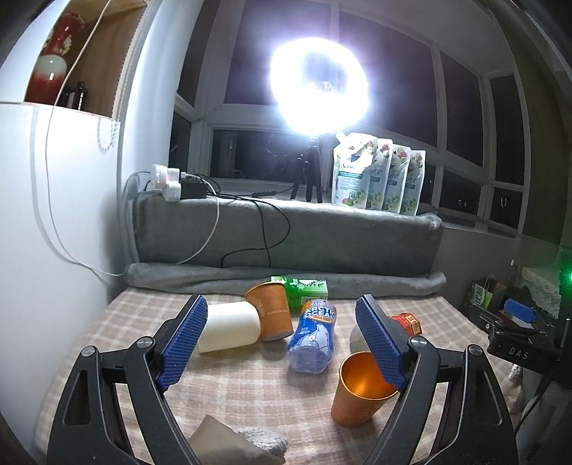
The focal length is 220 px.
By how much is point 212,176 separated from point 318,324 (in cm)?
111.9

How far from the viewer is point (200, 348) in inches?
10.74

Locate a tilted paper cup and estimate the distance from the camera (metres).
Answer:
(272, 311), 0.330 metres

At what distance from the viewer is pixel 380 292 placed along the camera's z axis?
0.493 metres

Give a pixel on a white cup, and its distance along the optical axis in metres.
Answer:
(229, 326), 0.293 metres

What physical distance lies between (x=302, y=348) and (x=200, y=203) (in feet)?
1.175

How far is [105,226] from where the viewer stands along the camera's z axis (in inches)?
15.38

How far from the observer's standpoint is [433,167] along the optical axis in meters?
1.282

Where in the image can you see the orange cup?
(359, 392)

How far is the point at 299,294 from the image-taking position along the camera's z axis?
0.420 meters

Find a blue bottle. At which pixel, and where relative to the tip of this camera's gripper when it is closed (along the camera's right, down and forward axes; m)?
(313,338), offset (0.042, 0.100, 0.141)

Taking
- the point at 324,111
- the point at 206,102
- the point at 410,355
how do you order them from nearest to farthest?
the point at 410,355 → the point at 324,111 → the point at 206,102

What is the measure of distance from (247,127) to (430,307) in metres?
1.168

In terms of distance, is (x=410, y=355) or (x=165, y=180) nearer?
(x=410, y=355)

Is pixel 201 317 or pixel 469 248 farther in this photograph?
pixel 469 248

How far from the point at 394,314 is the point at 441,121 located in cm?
158.5

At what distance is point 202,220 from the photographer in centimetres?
46.3

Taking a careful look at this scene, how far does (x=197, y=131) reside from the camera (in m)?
1.034

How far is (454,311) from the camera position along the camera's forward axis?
0.415 metres

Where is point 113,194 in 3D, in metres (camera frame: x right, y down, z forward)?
(-0.409, -0.104, 0.411)

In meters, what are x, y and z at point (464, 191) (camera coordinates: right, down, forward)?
(1.505, -0.379, 1.325)
